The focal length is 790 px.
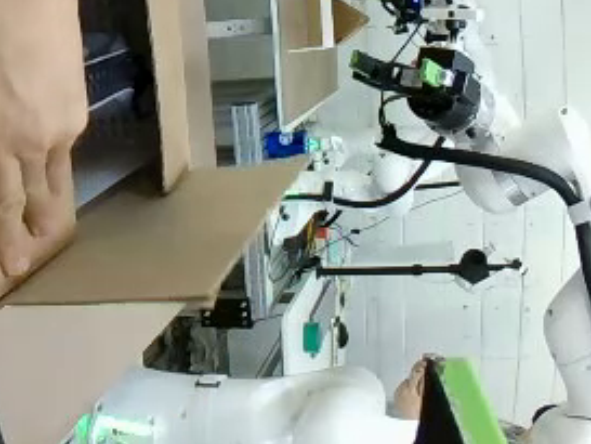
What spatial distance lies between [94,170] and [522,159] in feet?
1.846

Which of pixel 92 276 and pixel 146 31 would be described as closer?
pixel 92 276

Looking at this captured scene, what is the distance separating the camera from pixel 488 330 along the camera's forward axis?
3.684 meters

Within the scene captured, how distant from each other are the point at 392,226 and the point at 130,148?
2.924m

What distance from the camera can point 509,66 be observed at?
10.888 ft

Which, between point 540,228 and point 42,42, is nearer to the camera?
point 42,42

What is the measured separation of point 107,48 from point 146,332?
0.362m

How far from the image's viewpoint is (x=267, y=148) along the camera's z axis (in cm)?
214.9

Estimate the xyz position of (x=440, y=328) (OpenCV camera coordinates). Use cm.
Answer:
(70.7, 51.2, 374.8)

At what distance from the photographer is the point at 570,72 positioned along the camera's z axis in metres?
3.269

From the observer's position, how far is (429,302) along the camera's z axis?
370.9 cm

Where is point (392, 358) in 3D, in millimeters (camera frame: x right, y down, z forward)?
(493, 674, 3859)

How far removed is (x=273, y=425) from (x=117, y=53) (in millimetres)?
569

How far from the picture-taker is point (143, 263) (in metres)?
0.479

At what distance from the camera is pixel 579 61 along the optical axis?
3245 mm

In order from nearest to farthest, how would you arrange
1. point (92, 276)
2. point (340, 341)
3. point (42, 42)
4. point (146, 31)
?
point (42, 42)
point (92, 276)
point (146, 31)
point (340, 341)

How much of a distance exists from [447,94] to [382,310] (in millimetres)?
2935

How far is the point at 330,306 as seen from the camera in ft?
9.134

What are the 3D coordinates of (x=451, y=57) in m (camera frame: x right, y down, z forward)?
(0.190, -0.192, 0.919)

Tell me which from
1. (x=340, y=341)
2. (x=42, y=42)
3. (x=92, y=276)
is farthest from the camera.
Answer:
(x=340, y=341)

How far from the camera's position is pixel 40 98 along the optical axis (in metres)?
0.362

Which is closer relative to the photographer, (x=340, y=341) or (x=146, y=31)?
(x=146, y=31)

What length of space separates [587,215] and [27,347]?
673mm
